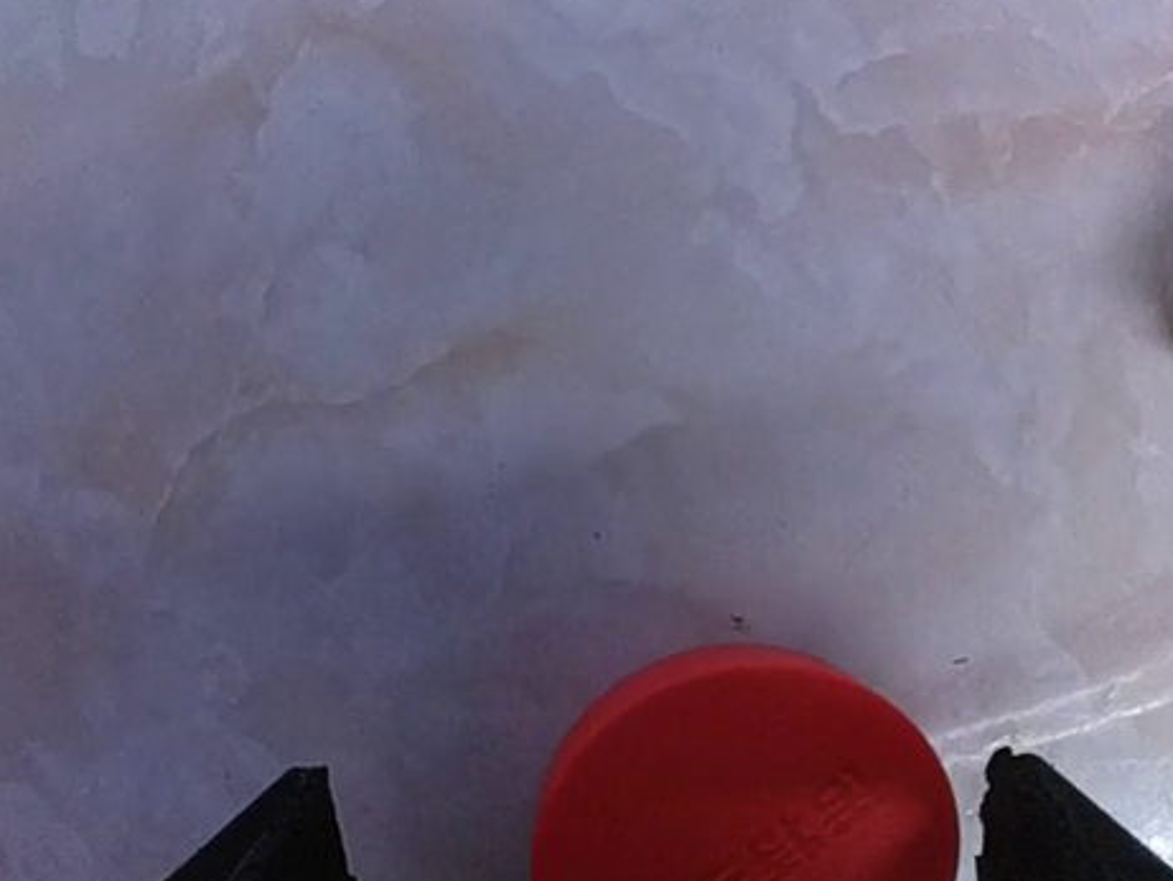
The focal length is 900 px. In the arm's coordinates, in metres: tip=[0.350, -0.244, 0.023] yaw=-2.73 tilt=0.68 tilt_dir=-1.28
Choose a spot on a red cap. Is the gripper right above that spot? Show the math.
Red cap: pixel (749, 818)
Going straight down, the gripper lands at: (662, 816)
Error right in the image ≈ 0.009 m
Error up in the image ≈ 0.000 m
Image right, in the arm's axes = (cos(yaw), sin(yaw)) = (cos(-2.73), sin(-2.73)) = (-0.916, -0.400)
Image up, in the arm's axes = (-sin(yaw), cos(yaw)) = (0.400, -0.916)
Move = error right × image right + error up × image up = 0.009 × (-0.916, -0.400) + 0.000 × (0.400, -0.916) = (-0.008, -0.004) m
Target = tip + move = (0.350, -0.244) + (-0.008, -0.004) = (0.342, -0.248) m
Distance to move = √((-0.008)² + (-0.004)²) = 0.009 m
Lined up (within 0.02 m)? 0.009 < 0.02, so yes
